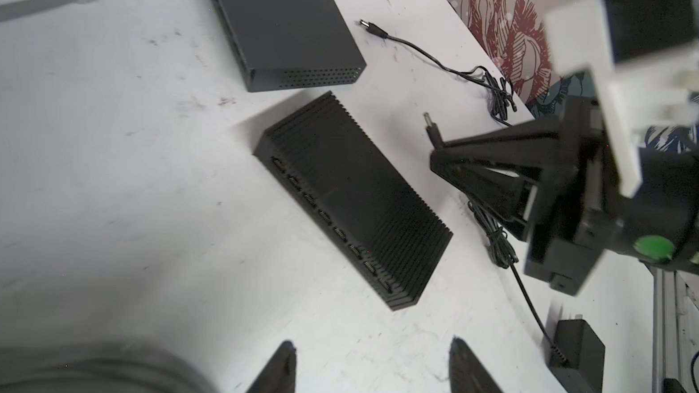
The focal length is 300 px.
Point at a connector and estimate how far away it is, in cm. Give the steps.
Position in the image: (365, 25)
Edges: (358, 22), (389, 36)
Size in pixels = sqrt((389 - 358)^2 + (36 - 22)^2) = 34 px
Actual size: about 3.6 cm
Distance from the camera = focal length * actual size / size in pixels = 300 * 3.6 / 34 = 31.8 cm
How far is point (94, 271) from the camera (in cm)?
14.0
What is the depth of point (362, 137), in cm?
22.4
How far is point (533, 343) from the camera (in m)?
0.266
